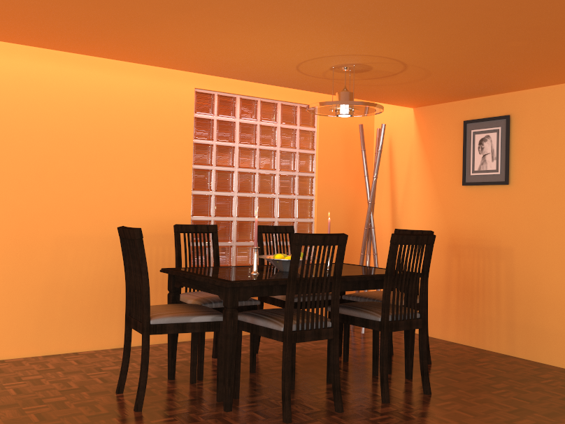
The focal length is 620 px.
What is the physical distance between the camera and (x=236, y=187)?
4.41 m

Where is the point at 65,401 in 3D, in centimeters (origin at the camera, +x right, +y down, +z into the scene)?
(-99, 86, 279)

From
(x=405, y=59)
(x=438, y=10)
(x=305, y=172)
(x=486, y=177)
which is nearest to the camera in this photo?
(x=438, y=10)

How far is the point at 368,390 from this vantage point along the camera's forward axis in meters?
3.17

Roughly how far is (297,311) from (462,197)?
2166 mm

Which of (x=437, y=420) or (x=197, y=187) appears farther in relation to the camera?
(x=197, y=187)

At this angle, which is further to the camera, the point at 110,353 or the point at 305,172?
the point at 305,172

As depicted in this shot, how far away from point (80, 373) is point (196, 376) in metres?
0.62

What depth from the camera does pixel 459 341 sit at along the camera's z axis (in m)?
4.43

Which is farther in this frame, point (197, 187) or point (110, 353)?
point (197, 187)

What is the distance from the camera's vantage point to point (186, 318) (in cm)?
281

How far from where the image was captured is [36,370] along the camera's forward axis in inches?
130

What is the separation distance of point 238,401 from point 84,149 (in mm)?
1823

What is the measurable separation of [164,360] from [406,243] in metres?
1.60

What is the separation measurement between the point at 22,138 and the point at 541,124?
3.16 metres

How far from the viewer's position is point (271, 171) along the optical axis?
4592 millimetres

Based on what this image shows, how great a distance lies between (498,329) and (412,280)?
3.72 ft

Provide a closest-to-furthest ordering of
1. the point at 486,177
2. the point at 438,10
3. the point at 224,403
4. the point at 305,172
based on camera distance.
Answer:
the point at 438,10, the point at 224,403, the point at 486,177, the point at 305,172

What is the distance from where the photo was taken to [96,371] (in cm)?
332

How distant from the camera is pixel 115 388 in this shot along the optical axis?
9.94 ft

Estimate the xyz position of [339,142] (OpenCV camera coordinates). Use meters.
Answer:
(0.45, -0.55, 4.94)

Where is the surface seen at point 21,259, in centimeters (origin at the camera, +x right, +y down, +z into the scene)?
(-152, 27, 354)

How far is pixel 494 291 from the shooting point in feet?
13.8
